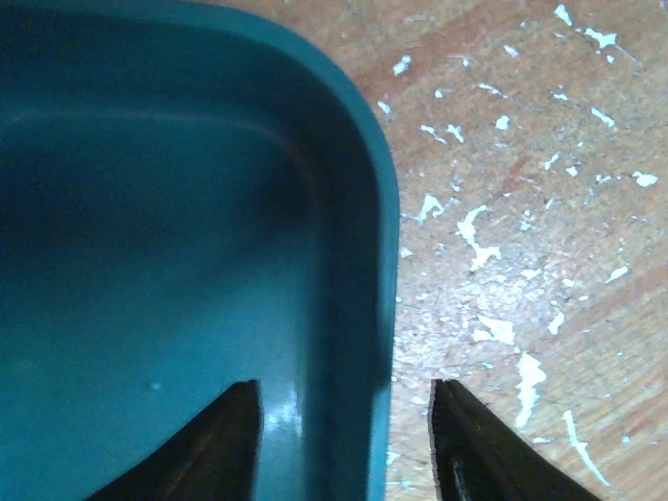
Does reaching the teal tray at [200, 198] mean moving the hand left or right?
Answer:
Left
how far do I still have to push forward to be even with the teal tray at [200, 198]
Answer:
Approximately 80 millimetres
